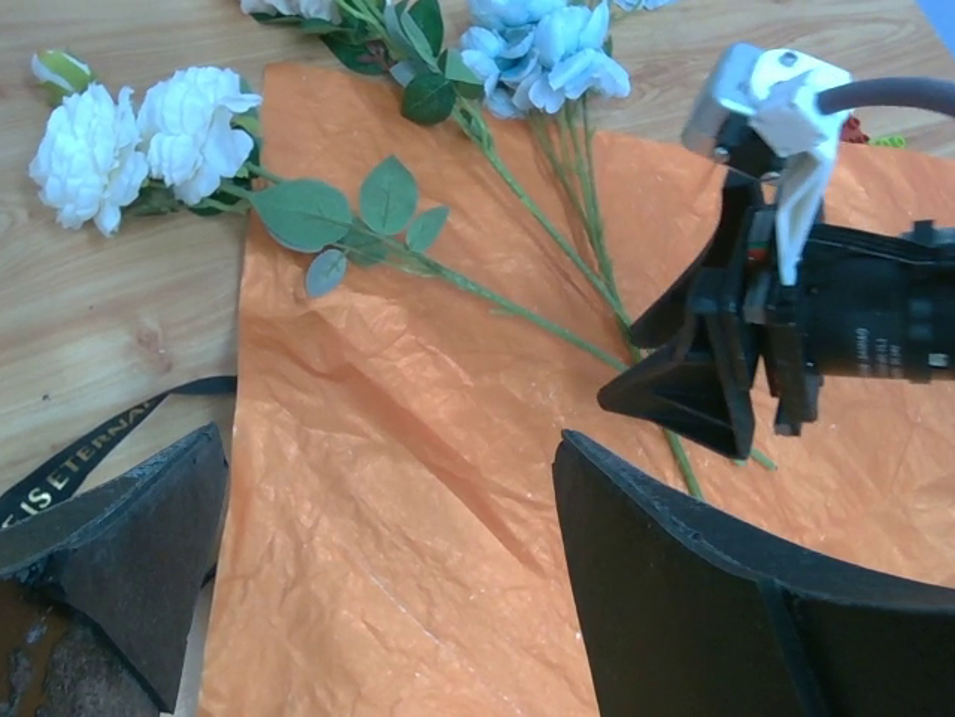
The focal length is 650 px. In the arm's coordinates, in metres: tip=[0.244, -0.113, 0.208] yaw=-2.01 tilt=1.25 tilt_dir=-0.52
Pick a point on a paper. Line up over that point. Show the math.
Paper: pixel (394, 613)
Going straight down, the gripper lands at: (305, 525)
Gap right in the picture ≈ 0.047 m
Gap up in the picture ≈ -0.040 m
Picture right, in the arm's axes = (cos(yaw), sin(yaw)) = (cos(-2.01), sin(-2.01)) = (-0.425, -0.905)
Picture up, in the arm's axes = (-sin(yaw), cos(yaw)) = (0.905, -0.425)
Move = gap right · picture right + gap up · picture up = 0.047 · (-0.425, -0.905) + (-0.040) · (0.905, -0.425) = (-0.056, -0.026) m
New position = tip + move = (0.244, -0.113) + (-0.056, -0.026) = (0.188, -0.139) m
Distance to move = √((-0.056)² + (-0.026)²) = 0.062 m
Lined up already (within 0.02 m)? 0.062 ≥ 0.02, so no
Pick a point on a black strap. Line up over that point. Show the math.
Black strap: pixel (51, 484)
Going straight down, the gripper lands at: (305, 525)
Gap right in the picture ≈ -0.119 m
Gap up in the picture ≈ 0.016 m
Picture right, in the arm's axes = (cos(yaw), sin(yaw)) = (cos(-2.01), sin(-2.01)) = (-0.425, -0.905)
Picture up, in the arm's axes = (-sin(yaw), cos(yaw)) = (0.905, -0.425)
Move = gap right · picture right + gap up · picture up = -0.119 · (-0.425, -0.905) + 0.016 · (0.905, -0.425) = (0.065, 0.101) m
New position = tip + move = (0.244, -0.113) + (0.065, 0.101) = (0.309, -0.012) m
Distance to move = √(0.065² + 0.101²) = 0.120 m
Lined up already (within 0.02 m)? 0.120 ≥ 0.02, so no
